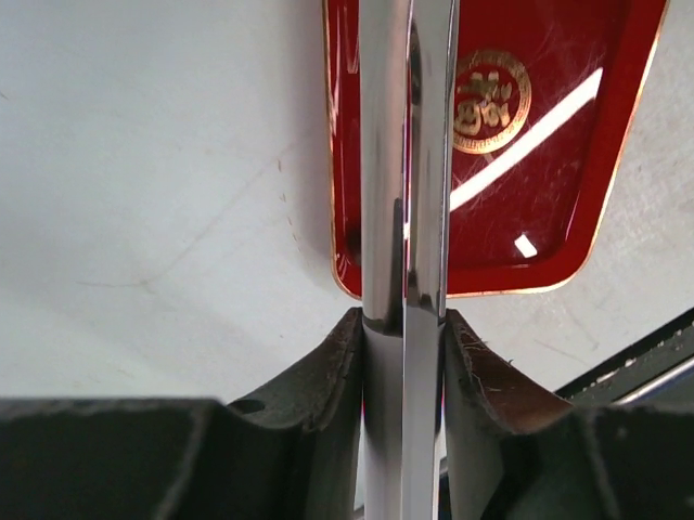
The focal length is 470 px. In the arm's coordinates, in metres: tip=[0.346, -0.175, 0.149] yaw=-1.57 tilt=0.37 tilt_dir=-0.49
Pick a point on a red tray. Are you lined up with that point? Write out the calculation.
Red tray: at (553, 62)
Going straight down, the gripper lands at: (404, 316)
Gap right in the picture ≈ 0.106 m
Gap up in the picture ≈ 0.053 m
Picture right, in the arm's axes = (cos(yaw), sin(yaw)) = (cos(-1.57), sin(-1.57)) = (0.001, -1.000)
Picture up, in the arm's axes = (-sin(yaw), cos(yaw)) = (1.000, 0.001)
Move = gap right * picture right + gap up * picture up = 0.106 * (0.001, -1.000) + 0.053 * (1.000, 0.001) = (0.053, -0.106) m
New position = tip + move = (0.346, -0.175) + (0.053, -0.106) = (0.399, -0.281) m
Length of the move = sqrt(0.053^2 + (-0.106)^2) = 0.119 m
Lined up (within 0.02 m)? 0.119 >= 0.02, so no
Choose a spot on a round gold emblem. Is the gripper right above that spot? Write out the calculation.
Round gold emblem: at (493, 92)
Going straight down, the gripper lands at: (404, 316)
Gap right in the picture ≈ 0.074 m
Gap up in the picture ≈ 0.038 m
Picture right, in the arm's axes = (cos(yaw), sin(yaw)) = (cos(-1.57), sin(-1.57)) = (0.001, -1.000)
Picture up, in the arm's axes = (-sin(yaw), cos(yaw)) = (1.000, 0.001)
Move = gap right * picture right + gap up * picture up = 0.074 * (0.001, -1.000) + 0.038 * (1.000, 0.001) = (0.038, -0.074) m
New position = tip + move = (0.346, -0.175) + (0.038, -0.074) = (0.384, -0.249) m
Length of the move = sqrt(0.038^2 + (-0.074)^2) = 0.083 m
Lined up (within 0.02 m)? 0.083 >= 0.02, so no
